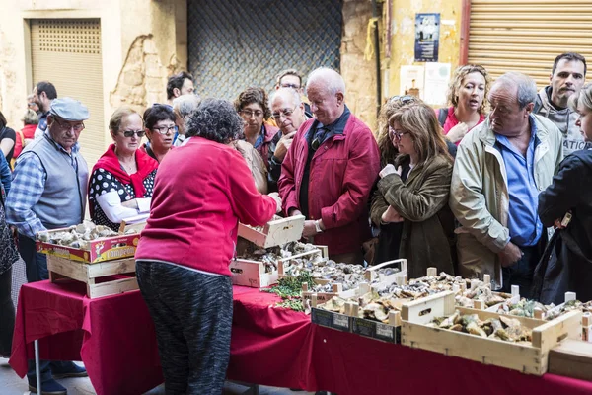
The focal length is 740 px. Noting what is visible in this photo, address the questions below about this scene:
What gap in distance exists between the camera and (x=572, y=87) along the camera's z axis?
5.04 meters

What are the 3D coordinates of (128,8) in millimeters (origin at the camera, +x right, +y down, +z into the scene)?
(-2320, -2621, 10227)

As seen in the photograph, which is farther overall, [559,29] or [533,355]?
[559,29]

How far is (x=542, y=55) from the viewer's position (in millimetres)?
6852

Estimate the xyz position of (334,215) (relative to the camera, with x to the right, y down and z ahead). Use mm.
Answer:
(253, 119, 4793)

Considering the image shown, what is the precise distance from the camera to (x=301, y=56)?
8852 mm

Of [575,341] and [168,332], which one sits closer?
[575,341]

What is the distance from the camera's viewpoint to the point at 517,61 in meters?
7.01

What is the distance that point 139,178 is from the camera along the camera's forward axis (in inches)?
201

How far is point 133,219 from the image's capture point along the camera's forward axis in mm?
4883

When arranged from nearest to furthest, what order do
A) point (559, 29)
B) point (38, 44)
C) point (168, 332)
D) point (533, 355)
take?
point (533, 355) < point (168, 332) < point (559, 29) < point (38, 44)

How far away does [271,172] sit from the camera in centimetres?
566

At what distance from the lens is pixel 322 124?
504cm

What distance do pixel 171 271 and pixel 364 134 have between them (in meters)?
1.76

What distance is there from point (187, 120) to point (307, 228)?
1.31 m

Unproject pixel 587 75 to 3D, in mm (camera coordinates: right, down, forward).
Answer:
(2583, -1080, 6531)

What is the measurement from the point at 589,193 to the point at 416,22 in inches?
156

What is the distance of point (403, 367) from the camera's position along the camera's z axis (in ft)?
11.0

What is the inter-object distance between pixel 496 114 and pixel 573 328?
1622 millimetres

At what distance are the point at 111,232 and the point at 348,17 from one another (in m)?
4.51

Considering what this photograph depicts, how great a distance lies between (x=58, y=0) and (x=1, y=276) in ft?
24.9

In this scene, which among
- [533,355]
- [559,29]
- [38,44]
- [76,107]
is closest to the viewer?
[533,355]

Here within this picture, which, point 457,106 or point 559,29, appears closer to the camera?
point 457,106
